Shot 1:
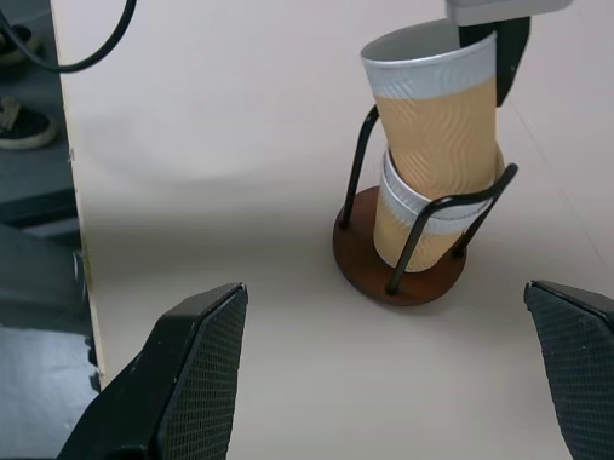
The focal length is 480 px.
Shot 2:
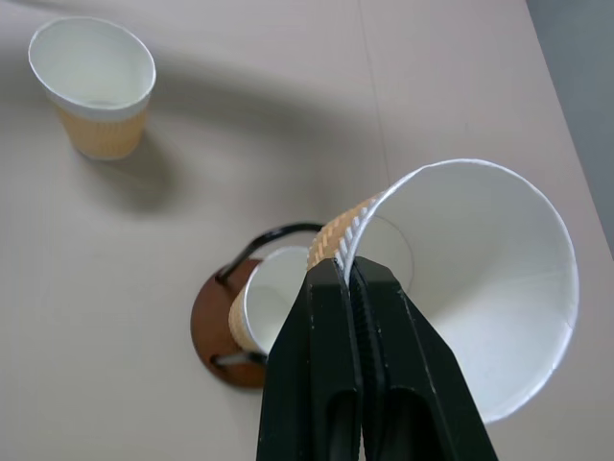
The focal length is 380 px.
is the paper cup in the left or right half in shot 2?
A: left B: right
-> A
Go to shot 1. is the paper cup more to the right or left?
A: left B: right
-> B
